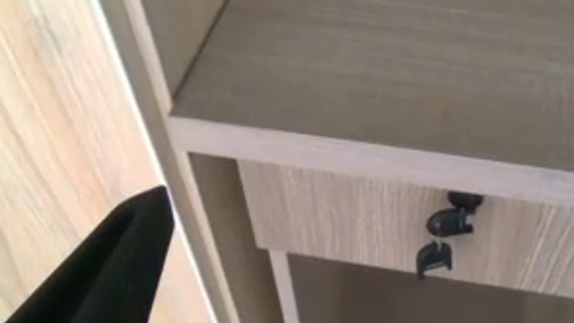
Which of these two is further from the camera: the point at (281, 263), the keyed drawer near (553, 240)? Probably the point at (281, 263).
